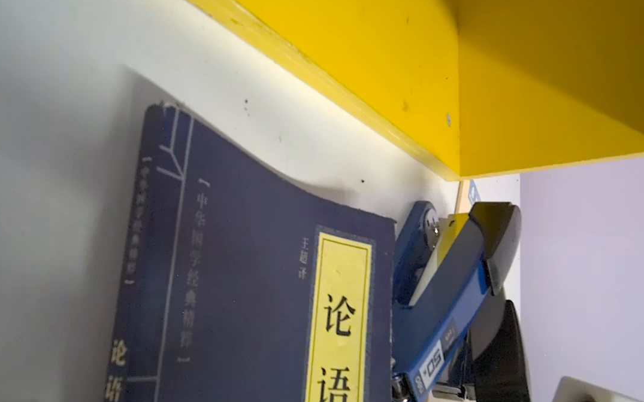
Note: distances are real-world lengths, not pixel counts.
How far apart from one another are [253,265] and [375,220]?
78 millimetres

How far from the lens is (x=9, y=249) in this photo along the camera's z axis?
0.266 ft

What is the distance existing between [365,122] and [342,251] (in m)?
0.096

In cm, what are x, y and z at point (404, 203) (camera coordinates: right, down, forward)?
(5.3, 0.3, 29.1)

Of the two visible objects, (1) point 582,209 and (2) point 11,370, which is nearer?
(2) point 11,370

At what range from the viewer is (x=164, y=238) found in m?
0.098

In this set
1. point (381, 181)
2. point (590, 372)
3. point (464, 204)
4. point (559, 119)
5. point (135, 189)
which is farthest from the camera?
point (590, 372)

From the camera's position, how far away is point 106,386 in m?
0.088

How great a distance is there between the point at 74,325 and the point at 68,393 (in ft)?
0.053

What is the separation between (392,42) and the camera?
25.9 cm

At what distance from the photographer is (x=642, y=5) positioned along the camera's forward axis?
0.325m

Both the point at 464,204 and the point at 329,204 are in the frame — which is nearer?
the point at 329,204

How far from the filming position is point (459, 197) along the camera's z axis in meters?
0.398

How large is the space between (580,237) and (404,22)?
54.3 centimetres

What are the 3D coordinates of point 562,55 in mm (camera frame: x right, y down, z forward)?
(175, -100, 348)

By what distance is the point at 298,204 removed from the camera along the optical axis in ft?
0.490

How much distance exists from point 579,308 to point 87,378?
718 mm

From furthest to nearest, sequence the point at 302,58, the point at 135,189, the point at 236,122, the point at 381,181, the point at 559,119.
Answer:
the point at 559,119, the point at 381,181, the point at 302,58, the point at 236,122, the point at 135,189

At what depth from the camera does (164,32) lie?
0.124 meters

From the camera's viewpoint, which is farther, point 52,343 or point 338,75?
point 338,75

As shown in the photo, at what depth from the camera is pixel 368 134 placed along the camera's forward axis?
0.816ft

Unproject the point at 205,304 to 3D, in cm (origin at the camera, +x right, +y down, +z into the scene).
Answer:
(-3.3, 2.7, 10.7)

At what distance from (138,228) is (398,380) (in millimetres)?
149
